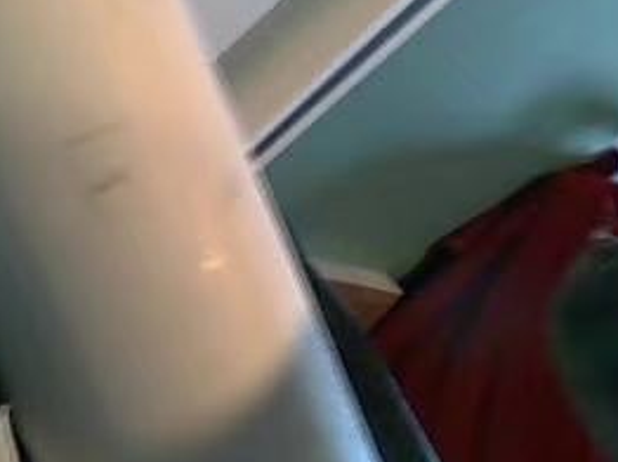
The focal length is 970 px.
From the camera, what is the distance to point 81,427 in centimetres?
8.3

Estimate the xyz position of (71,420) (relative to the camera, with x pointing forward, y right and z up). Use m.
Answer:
(0.083, -0.021, -0.017)

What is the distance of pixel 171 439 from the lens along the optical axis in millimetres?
81

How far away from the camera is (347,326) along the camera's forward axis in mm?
92

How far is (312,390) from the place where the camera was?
83 millimetres

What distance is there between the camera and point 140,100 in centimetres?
7.7

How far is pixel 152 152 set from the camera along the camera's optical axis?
7.7 centimetres

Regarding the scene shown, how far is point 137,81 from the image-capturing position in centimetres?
7.6

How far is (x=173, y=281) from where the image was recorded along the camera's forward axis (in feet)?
0.259

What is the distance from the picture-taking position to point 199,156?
7.8cm

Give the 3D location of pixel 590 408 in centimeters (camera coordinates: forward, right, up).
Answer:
(9.6, 2.7, -1.7)
